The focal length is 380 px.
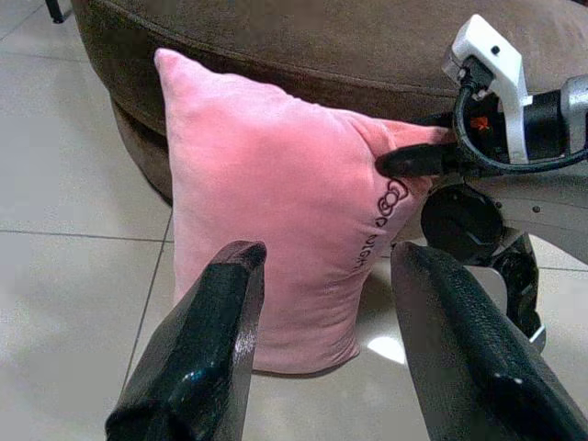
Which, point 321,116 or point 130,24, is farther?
point 130,24

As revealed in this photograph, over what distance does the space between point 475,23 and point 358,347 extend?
0.445m

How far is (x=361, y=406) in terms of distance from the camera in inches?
19.84

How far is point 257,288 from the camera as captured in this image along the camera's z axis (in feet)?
0.295

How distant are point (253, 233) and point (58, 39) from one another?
38.95 inches

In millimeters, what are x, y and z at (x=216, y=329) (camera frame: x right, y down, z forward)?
(-14, 18, 63)

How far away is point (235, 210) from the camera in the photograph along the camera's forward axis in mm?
347

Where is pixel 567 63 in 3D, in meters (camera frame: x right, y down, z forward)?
(0.279, -0.165, 0.387)

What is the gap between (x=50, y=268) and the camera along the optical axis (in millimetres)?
573

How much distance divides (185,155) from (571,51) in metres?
0.413

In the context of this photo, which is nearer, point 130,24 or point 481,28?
point 481,28

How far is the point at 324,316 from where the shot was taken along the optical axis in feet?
1.439

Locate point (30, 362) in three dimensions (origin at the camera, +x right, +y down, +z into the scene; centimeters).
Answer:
(-34.9, 18.2, 48.6)

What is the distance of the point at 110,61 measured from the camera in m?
0.483

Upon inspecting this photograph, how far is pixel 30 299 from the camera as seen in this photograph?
1.770 feet

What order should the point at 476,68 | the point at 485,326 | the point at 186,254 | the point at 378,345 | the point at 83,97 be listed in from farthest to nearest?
the point at 83,97, the point at 378,345, the point at 186,254, the point at 476,68, the point at 485,326

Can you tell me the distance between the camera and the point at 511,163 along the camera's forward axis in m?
0.265

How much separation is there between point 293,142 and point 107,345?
0.402 m

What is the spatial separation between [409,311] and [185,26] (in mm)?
385

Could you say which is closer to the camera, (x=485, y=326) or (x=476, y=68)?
(x=485, y=326)

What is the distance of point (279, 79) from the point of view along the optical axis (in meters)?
0.379

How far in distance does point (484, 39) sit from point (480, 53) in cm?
1.3

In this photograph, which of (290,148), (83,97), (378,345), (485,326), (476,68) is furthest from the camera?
(83,97)
